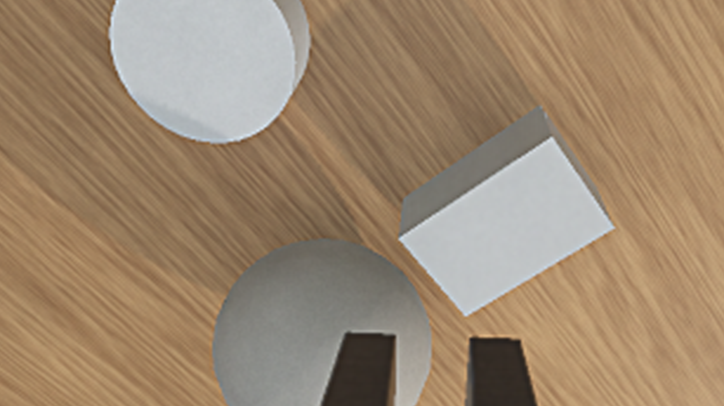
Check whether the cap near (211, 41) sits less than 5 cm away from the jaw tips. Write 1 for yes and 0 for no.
0
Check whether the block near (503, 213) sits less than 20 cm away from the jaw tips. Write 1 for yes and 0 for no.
1
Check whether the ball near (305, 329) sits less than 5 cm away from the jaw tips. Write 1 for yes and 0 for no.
0
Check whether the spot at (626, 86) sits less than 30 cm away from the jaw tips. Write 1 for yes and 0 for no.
1
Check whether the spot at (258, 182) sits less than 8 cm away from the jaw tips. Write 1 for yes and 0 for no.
0
